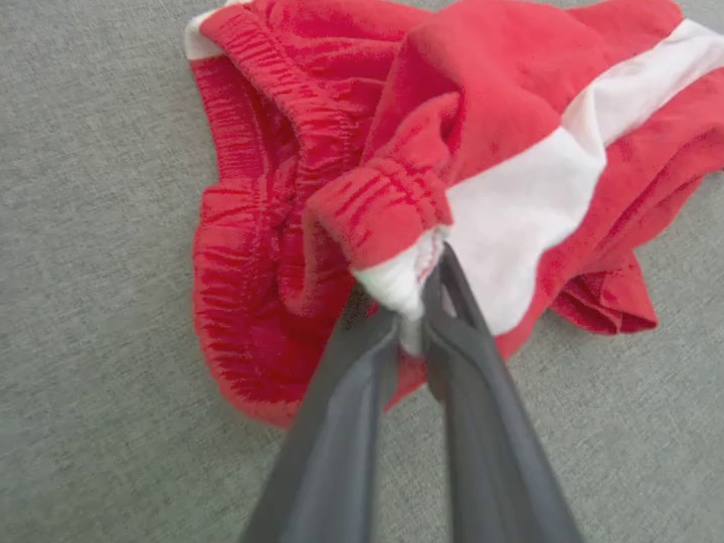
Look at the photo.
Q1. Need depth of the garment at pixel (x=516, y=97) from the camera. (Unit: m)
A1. roughly 0.110 m

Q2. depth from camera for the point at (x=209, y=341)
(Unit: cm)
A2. roughly 14.5 cm

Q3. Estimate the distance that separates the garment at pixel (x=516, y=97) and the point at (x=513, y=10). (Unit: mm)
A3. roughly 60 mm

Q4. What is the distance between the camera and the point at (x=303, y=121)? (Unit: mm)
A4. roughly 150 mm

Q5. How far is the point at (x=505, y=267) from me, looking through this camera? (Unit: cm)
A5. roughly 10.7 cm

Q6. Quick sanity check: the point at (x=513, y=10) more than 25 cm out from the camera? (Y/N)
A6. N

